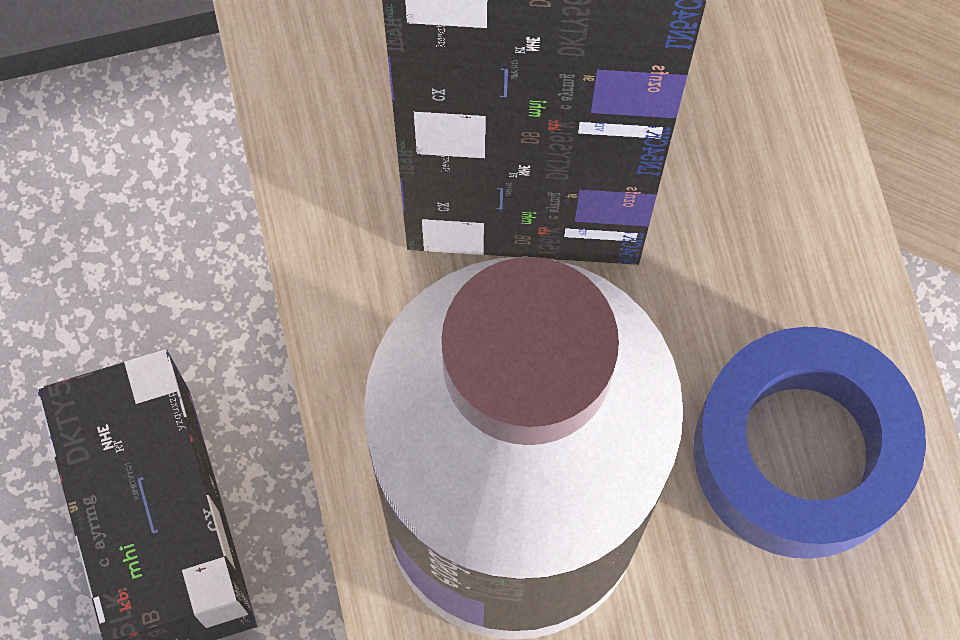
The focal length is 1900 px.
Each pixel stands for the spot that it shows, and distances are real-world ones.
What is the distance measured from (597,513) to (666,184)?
15.5 cm

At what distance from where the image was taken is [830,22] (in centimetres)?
76.8

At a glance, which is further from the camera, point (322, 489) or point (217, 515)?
point (217, 515)

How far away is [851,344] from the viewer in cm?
45.3

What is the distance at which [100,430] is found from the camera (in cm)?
83.4

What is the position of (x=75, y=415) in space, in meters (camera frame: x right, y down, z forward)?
(-0.178, 0.042, 0.836)

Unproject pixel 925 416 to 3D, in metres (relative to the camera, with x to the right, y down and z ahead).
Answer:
(0.110, 0.024, 0.468)

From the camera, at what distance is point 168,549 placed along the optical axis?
0.818 m

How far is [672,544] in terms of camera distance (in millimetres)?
458

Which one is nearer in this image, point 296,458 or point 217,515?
point 217,515

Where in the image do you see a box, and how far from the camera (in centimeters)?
[145,504], 82.4 centimeters

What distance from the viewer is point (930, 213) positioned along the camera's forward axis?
885 millimetres

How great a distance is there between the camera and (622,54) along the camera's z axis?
0.363 meters

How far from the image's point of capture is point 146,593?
0.812 m

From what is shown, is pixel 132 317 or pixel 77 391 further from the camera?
pixel 132 317

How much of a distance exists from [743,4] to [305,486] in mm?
460

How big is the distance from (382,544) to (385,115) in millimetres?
112

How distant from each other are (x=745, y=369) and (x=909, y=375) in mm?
48
